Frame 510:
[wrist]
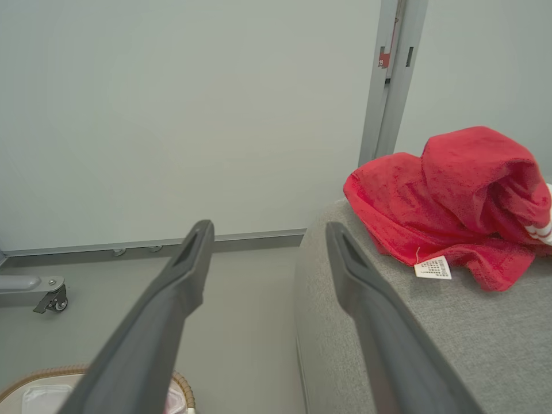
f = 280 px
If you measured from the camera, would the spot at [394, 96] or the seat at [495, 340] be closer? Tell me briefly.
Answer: The nearer one is the seat at [495, 340].
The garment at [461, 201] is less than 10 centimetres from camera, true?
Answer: No.
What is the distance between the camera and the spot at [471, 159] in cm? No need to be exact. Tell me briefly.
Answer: 22 centimetres or so.
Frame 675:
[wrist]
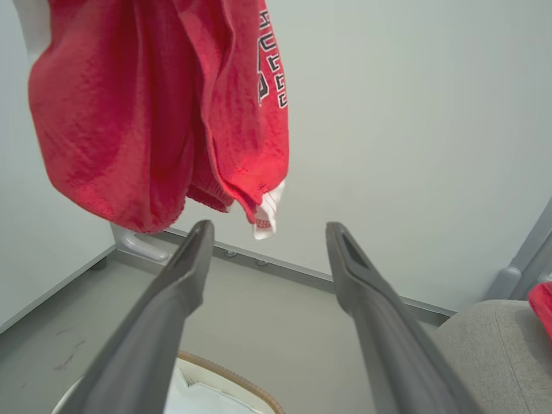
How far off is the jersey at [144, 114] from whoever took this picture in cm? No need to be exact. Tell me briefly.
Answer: Close to 14 centimetres.
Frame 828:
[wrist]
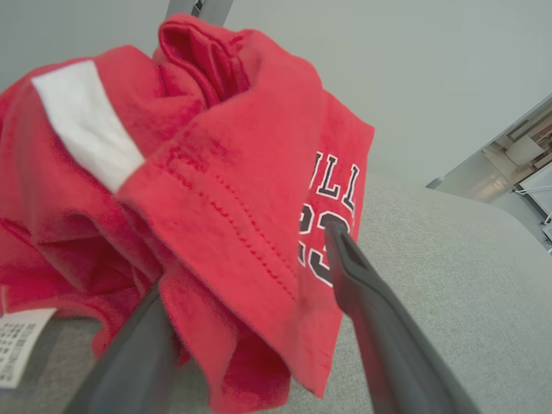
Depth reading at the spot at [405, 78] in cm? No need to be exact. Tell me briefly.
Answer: Depth: 63 centimetres.
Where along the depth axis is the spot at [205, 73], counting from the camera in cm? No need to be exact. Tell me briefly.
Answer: The spot at [205, 73] sits about 10 centimetres away.
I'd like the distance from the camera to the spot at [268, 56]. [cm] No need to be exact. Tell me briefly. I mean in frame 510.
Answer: Depth: 53 centimetres.
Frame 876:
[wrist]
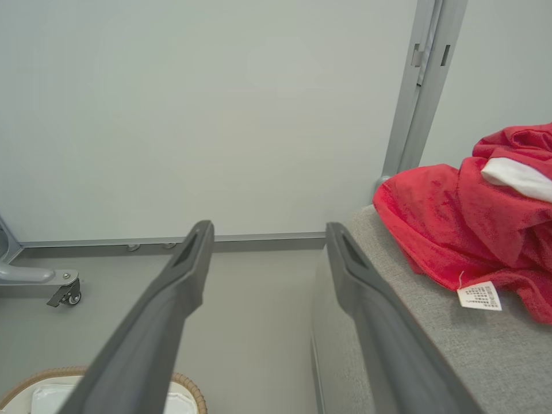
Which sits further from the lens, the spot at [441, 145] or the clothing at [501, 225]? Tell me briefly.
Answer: That's the spot at [441, 145].
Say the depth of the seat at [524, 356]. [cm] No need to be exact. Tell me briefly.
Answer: Approximately 20 centimetres.
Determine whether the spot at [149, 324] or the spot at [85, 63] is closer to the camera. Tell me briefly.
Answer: That would be the spot at [149, 324].
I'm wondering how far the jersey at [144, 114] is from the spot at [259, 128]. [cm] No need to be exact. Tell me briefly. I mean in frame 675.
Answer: It comes to 6 centimetres.
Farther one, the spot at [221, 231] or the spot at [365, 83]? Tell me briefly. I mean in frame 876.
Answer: The spot at [221, 231] is the farther one.
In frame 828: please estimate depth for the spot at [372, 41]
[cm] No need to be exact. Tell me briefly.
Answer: Somewhere near 53 centimetres.
